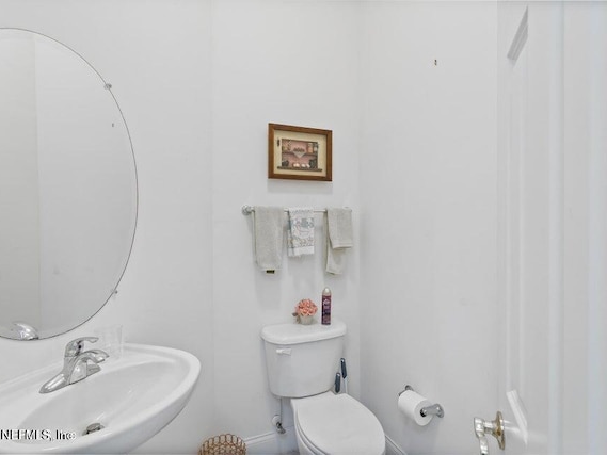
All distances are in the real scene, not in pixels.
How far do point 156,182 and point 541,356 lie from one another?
1375 mm

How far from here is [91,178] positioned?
1.15m

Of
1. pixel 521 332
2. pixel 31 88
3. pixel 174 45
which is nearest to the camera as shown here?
pixel 521 332

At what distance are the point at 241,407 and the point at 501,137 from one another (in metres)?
1.63

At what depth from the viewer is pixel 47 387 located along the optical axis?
0.87 meters

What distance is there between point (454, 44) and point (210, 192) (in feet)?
3.98

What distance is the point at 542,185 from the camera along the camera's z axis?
1.23ft

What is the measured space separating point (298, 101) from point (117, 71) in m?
0.86

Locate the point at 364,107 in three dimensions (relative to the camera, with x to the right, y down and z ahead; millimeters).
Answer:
(358, -712, 1812)

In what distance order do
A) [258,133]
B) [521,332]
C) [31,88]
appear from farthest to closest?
[258,133] → [31,88] → [521,332]

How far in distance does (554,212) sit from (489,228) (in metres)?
0.81

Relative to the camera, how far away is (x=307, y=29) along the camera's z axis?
1717 millimetres

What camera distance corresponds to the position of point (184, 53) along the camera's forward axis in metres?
1.39

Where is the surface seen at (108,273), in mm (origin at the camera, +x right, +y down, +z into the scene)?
(-768, 181, 1192)

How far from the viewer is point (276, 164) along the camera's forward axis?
1.62 m

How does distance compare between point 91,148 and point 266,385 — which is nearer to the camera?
point 91,148

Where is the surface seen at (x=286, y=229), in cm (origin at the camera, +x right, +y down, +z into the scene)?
(-9, 1, 166)

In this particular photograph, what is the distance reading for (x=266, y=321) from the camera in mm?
1623

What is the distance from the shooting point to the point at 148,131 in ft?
4.28

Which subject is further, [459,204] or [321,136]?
[321,136]

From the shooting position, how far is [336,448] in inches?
45.5

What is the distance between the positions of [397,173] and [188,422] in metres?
1.53

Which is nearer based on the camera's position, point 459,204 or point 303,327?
point 459,204
